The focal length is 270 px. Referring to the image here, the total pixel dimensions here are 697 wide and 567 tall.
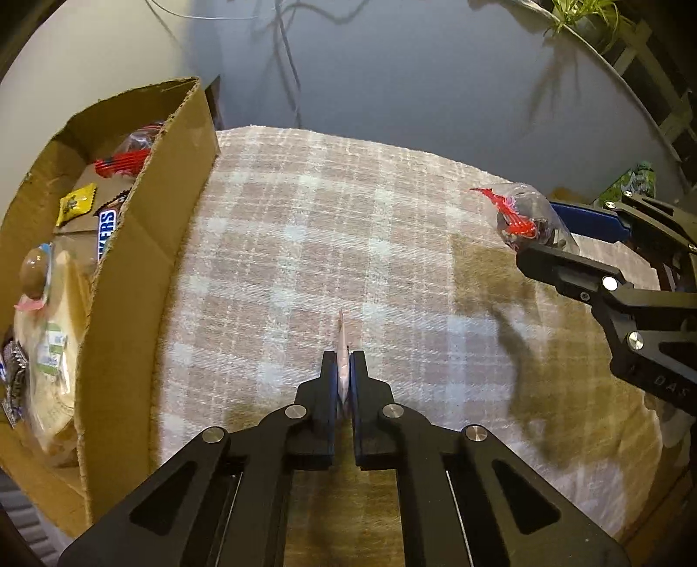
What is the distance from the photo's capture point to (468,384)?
0.130m

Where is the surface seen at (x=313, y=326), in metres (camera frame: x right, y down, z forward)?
(-0.014, 0.018, 0.131)

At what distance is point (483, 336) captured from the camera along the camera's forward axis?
5.51 inches

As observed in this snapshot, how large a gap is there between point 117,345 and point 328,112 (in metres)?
0.621

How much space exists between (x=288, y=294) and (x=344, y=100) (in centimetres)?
54.7

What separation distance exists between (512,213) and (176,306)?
6.70 inches

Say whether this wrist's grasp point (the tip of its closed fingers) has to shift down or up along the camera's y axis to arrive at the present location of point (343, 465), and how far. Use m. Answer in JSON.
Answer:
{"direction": "down", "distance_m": 0.051}

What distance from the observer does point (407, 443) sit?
0.064 metres

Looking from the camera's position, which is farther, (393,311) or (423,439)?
(393,311)

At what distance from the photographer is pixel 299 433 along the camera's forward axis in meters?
0.074

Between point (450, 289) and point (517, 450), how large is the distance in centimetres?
11.4

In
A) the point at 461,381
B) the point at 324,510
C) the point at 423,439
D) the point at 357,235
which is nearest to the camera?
the point at 423,439

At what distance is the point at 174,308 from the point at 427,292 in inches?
5.52

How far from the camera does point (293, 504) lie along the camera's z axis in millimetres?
100

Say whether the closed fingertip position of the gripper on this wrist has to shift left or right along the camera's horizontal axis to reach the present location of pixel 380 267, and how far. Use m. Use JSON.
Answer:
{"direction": "right", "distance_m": 0.021}

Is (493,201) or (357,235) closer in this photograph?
(493,201)

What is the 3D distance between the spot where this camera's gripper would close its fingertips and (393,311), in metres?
0.036

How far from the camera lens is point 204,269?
0.134m

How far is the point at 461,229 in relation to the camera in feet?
0.530

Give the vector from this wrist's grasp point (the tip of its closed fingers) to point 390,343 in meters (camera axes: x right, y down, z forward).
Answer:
(0.024, -0.008, 0.002)

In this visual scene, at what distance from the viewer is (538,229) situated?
0.095 m

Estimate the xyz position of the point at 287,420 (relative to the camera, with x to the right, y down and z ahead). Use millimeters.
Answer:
(-17, 41, 75)

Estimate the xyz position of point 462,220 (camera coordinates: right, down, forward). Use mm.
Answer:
(81, -47, 165)

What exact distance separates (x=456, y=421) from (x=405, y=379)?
0.128 feet

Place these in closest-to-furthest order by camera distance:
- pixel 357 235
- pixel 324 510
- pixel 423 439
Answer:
pixel 423 439 → pixel 324 510 → pixel 357 235

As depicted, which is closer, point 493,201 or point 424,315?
point 493,201

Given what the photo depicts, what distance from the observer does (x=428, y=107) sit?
47.1 centimetres
